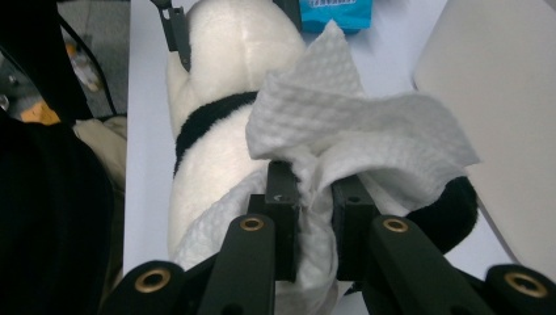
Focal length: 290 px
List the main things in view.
A black gripper holding a white textured sheet, a black and white plush toy, a blue packet, a white table and part of a person in dark clothing.
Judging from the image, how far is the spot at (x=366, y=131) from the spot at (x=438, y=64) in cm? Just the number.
22.5
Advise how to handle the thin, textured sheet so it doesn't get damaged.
Grip it gently to avoid tearing.
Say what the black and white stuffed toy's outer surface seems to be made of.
Soft plush fabric.
